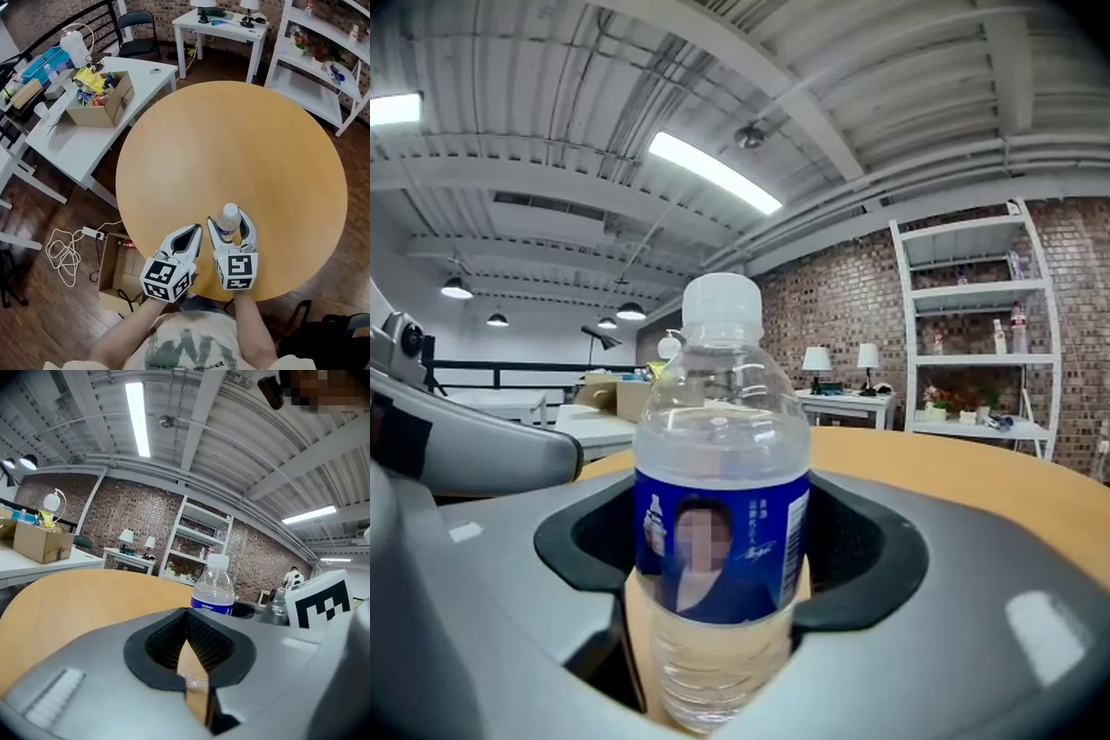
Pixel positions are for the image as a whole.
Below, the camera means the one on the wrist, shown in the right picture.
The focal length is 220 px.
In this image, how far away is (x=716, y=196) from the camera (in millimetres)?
2057

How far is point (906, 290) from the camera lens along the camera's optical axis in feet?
3.75

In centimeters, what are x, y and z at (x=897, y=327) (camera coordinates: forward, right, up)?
(169.6, 141.7, 37.1)

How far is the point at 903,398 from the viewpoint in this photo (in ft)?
5.45

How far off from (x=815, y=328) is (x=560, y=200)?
3.21 m

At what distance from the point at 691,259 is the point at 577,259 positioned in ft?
6.30

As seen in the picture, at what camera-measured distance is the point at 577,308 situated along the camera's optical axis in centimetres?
435.3

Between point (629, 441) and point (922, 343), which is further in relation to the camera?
point (922, 343)

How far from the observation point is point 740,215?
240.0cm

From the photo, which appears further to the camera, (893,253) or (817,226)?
(817,226)

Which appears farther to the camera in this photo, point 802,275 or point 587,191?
point 802,275

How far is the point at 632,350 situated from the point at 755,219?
430.9cm

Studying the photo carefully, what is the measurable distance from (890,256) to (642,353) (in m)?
5.67

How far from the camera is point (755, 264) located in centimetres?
291.6

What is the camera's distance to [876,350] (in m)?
1.40

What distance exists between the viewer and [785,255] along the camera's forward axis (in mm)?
2551

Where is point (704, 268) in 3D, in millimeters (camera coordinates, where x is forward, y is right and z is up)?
(3210, -549, 1622)
